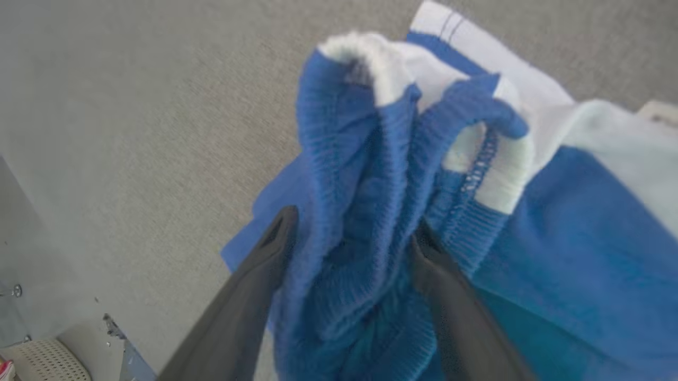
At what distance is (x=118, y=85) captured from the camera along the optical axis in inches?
7.21

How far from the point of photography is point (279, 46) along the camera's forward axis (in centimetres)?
14.6

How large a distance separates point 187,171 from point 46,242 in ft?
0.661

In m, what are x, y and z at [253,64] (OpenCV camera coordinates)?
(-0.049, -0.071, 0.150)

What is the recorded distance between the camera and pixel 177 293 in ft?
0.564

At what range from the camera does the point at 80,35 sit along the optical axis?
0.199 meters

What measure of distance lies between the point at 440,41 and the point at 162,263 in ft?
0.684

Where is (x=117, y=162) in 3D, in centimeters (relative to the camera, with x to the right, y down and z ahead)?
(-15.9, -1.9, 18.5)

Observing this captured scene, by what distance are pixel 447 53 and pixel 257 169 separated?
109mm

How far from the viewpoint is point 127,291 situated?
191mm

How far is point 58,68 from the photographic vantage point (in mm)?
210

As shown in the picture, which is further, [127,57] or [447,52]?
[127,57]

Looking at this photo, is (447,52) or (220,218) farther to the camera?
(220,218)

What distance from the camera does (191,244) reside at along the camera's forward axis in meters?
0.164

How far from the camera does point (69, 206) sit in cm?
21.1

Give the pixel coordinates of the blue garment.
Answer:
(571, 254)

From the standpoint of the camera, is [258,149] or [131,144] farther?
[131,144]

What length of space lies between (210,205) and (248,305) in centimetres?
10.9
